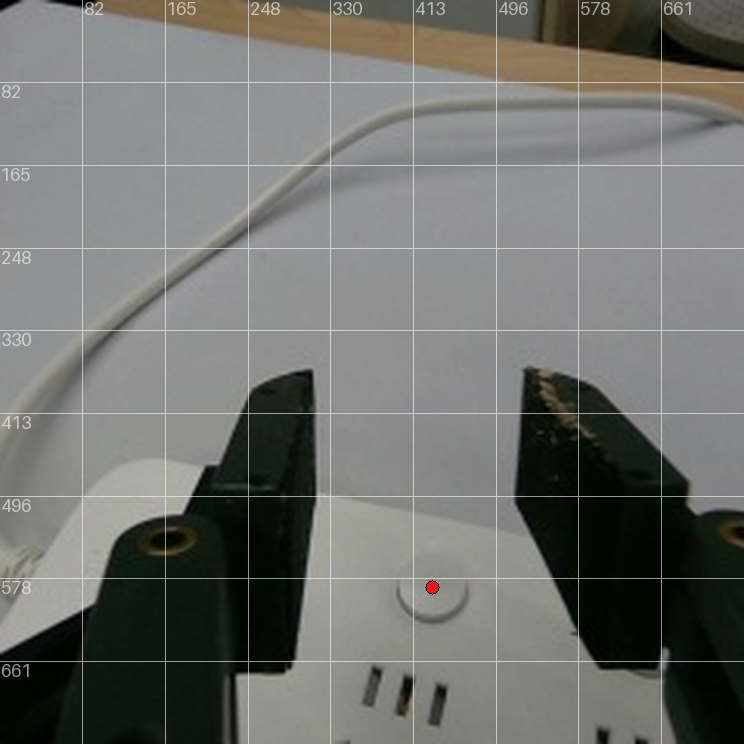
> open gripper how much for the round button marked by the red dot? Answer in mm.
14
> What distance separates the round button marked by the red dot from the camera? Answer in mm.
142
